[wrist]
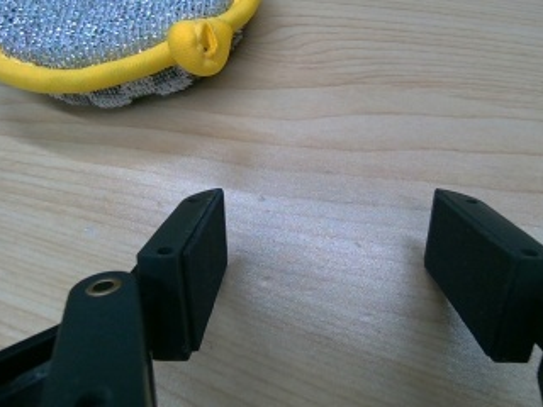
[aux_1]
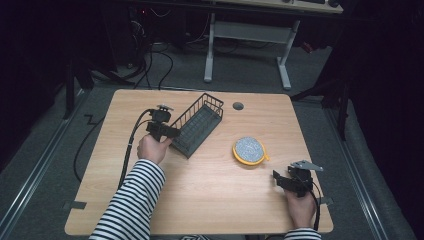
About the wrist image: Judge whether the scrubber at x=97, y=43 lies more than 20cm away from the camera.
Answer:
Nope
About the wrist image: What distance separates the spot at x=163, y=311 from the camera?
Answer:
6.7cm
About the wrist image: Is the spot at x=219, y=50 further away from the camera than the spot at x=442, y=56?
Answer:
Nope
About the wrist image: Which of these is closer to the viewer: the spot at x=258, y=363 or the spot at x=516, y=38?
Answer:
The spot at x=258, y=363
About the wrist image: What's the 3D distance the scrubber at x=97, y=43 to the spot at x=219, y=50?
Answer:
4.2cm
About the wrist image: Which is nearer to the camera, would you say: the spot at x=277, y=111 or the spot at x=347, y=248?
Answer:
The spot at x=347, y=248
